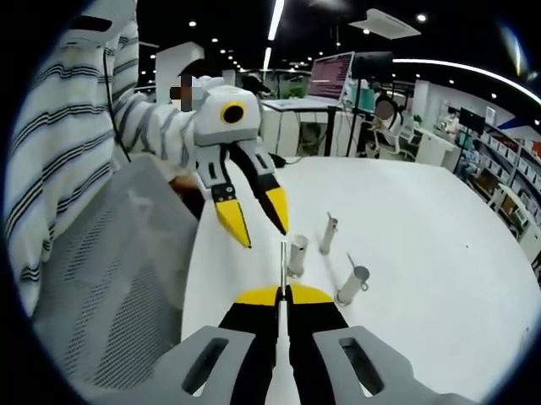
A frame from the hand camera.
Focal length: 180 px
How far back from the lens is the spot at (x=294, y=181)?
Around 44.2cm.
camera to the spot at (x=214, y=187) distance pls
Around 16.7cm.
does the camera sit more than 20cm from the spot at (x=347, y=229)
Yes.
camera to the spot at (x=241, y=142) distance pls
Around 20.8cm.
